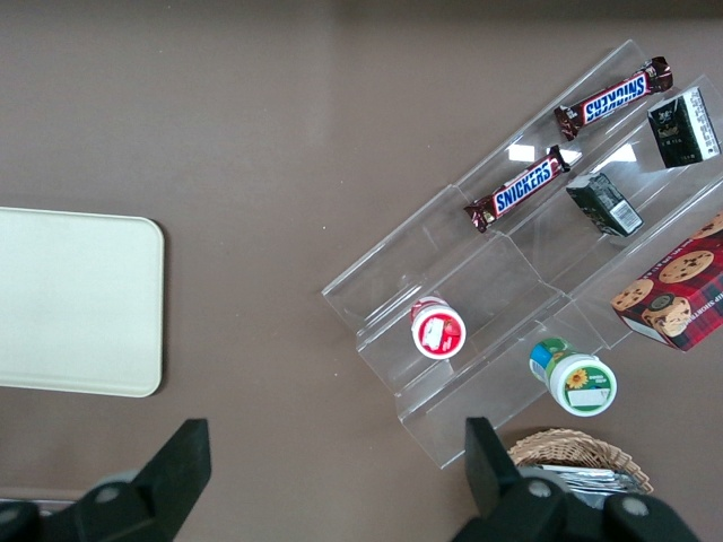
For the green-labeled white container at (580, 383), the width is 5cm.
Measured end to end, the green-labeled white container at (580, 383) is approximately 8cm.
